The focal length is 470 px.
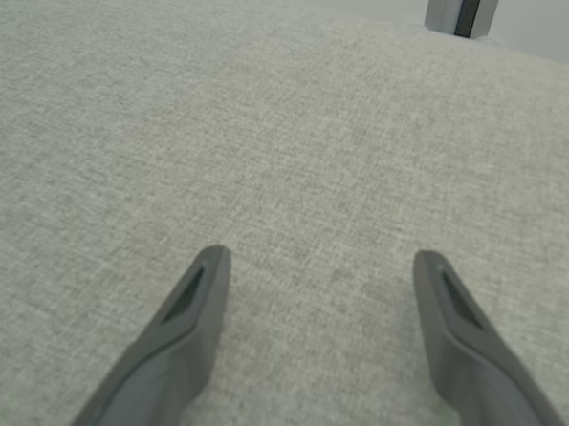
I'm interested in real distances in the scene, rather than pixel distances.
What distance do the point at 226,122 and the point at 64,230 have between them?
0.062 metres

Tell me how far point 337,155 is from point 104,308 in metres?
0.080

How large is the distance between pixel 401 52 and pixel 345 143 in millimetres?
84

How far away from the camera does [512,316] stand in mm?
103

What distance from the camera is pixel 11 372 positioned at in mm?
96

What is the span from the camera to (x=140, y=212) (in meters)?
0.128

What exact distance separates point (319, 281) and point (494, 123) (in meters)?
0.099

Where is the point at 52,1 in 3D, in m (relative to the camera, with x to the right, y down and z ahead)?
(-0.113, -0.103, 0.241)

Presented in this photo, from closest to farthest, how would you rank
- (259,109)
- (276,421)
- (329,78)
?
(276,421)
(259,109)
(329,78)

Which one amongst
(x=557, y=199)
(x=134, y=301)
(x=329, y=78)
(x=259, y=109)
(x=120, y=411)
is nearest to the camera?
(x=120, y=411)

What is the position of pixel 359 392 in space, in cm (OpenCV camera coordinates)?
(1.5, 3.6, 9.1)

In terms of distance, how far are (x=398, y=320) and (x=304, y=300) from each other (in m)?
0.022

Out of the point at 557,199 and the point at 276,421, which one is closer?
the point at 276,421

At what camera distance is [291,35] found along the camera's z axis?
218mm

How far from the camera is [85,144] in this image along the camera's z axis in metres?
0.150

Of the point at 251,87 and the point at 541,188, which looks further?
the point at 251,87

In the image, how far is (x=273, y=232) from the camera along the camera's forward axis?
4.82 inches

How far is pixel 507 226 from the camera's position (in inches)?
4.89

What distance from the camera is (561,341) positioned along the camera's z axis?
0.098 meters

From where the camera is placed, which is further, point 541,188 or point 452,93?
point 452,93

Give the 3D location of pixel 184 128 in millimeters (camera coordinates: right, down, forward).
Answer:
(-32, -28, 157)

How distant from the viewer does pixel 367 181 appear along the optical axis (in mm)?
138

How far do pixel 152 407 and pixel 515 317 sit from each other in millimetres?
80
